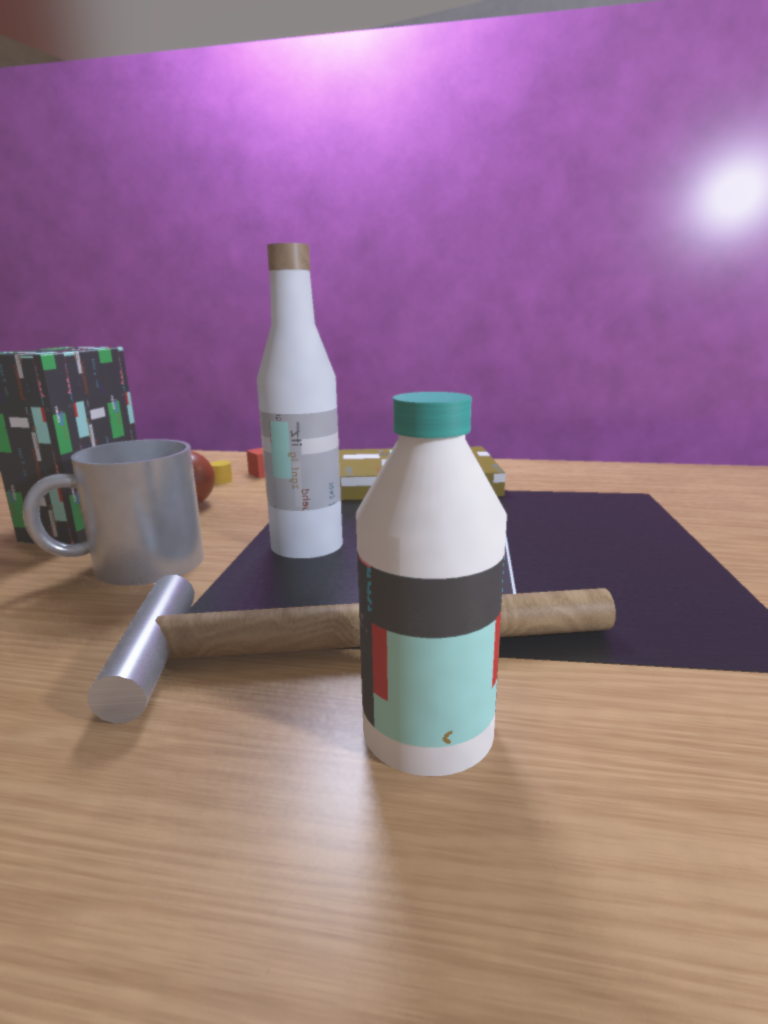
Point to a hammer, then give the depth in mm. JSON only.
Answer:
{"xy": [286, 634], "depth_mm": 319}

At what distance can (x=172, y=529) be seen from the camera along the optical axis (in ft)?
1.381

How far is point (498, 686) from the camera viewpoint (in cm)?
30.0

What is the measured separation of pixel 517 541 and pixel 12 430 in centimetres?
42.4

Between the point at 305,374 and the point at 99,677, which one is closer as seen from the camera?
the point at 99,677

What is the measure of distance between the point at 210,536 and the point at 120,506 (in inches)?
4.62

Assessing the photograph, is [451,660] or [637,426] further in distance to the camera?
[637,426]

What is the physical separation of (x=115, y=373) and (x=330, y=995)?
19.53 inches

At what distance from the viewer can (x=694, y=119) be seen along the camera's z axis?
2.475ft

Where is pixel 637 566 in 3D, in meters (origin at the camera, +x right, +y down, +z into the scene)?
(0.192, 0.041, 0.436)

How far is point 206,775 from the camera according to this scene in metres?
0.245

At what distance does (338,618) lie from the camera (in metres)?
0.323

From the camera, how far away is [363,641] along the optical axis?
9.61 inches

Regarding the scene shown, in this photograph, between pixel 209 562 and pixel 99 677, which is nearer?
pixel 99 677

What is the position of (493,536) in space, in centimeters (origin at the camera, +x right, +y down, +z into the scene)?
(4.1, 0.9, 21.8)

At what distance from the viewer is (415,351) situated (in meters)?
0.913

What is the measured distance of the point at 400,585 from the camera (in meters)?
0.217

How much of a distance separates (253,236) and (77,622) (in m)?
0.730
